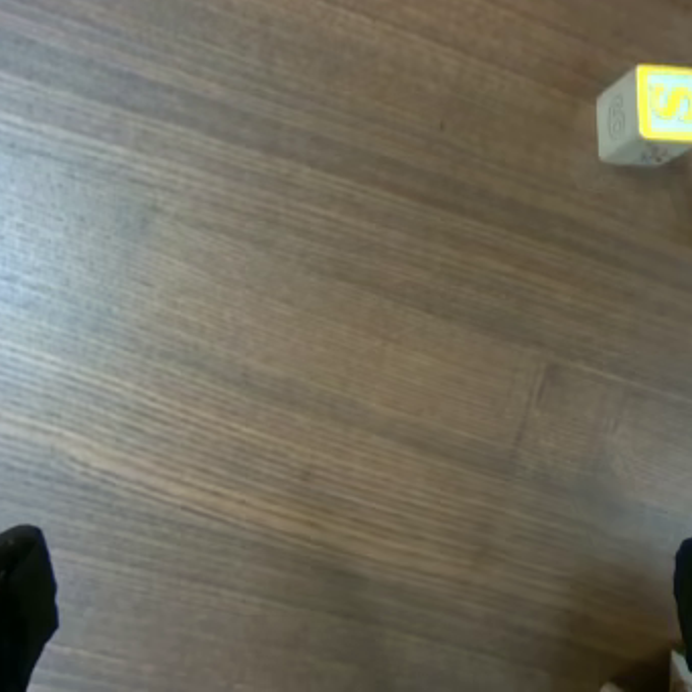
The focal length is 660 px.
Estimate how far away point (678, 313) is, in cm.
28.2
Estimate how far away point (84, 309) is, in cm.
23.7
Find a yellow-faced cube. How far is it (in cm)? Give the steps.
Position in the image: (652, 100)
Edges: (651, 65), (651, 165)
Apparent size = 165 − 65 = 100 px
Physical size ≈ 3.9 cm
Distance = focal length × physical size / apparent size = 660 × 3.9 / 100 = 25.7 cm
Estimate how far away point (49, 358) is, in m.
0.233
